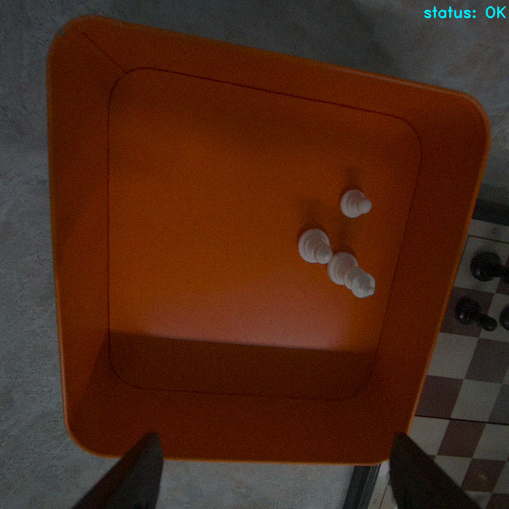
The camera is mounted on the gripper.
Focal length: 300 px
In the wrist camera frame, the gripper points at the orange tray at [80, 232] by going up.
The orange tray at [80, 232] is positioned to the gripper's left.
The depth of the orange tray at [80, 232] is 14.3 cm.
